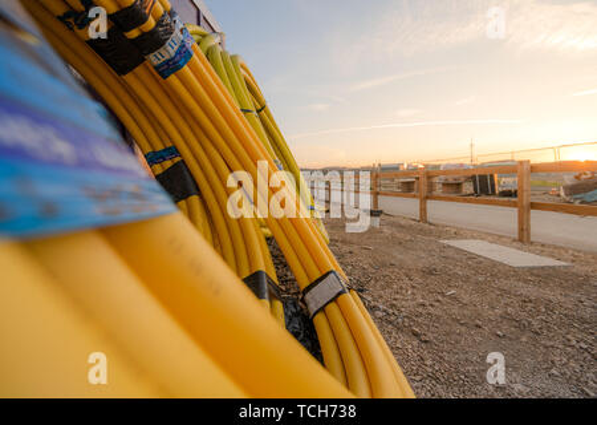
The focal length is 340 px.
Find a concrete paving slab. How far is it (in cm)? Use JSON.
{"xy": [504, 254], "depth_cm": 397.4}
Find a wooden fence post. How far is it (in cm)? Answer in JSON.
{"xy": [524, 201], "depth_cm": 479.6}
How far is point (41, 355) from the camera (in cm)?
83.2
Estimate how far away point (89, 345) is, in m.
0.86
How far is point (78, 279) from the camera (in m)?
0.87
